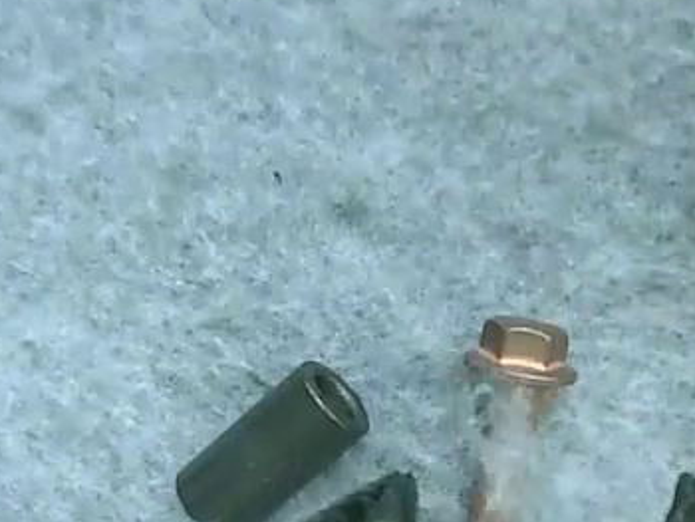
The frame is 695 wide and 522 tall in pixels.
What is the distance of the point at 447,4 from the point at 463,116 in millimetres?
20

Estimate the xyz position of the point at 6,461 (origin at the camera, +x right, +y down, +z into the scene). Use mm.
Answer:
(-70, 42, 197)

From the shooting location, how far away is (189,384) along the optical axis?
0.603ft

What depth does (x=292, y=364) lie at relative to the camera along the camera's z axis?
0.582 feet

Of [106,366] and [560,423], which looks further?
[106,366]

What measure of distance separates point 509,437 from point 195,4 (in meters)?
0.102

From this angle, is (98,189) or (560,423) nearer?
(560,423)

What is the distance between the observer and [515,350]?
0.508ft

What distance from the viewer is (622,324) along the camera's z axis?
158mm

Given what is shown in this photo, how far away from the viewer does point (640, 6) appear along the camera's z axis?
0.518ft

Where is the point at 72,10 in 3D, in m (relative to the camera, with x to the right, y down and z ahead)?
(-0.053, -0.048, 0.191)

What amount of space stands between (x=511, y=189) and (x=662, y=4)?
0.042 metres

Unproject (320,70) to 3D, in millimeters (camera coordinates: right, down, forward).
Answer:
(-5, -36, 176)

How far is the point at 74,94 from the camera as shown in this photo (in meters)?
0.191

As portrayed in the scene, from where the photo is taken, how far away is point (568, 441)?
0.160 m

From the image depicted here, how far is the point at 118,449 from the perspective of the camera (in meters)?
0.189

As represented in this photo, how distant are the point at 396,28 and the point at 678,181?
0.195 ft

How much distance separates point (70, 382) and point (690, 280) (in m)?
0.125

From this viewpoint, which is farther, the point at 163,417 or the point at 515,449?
the point at 163,417

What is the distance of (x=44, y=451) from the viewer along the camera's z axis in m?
0.194

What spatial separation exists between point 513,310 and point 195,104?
74mm
